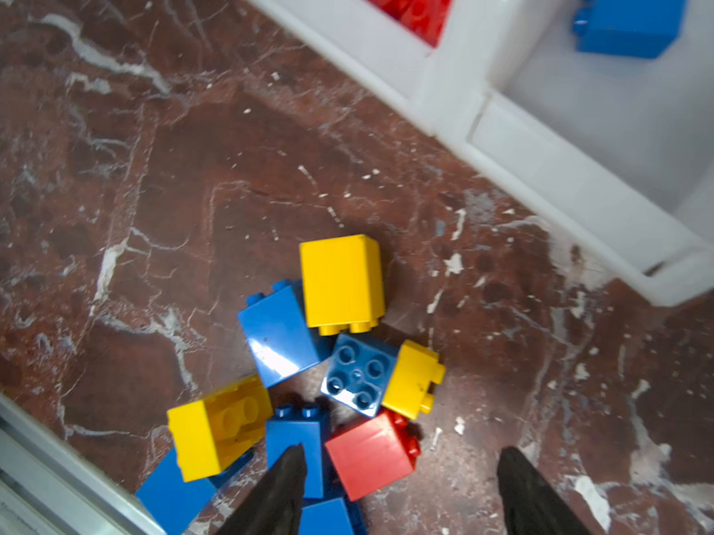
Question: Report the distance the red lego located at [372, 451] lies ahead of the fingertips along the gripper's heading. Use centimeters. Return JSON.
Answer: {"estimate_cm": 4.6}

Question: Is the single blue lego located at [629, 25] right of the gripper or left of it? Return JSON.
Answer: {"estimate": "right"}

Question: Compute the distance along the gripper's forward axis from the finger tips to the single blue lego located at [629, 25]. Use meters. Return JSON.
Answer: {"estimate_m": 0.109}

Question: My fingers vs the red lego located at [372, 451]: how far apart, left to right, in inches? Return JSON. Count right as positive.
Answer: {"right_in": -0.6}

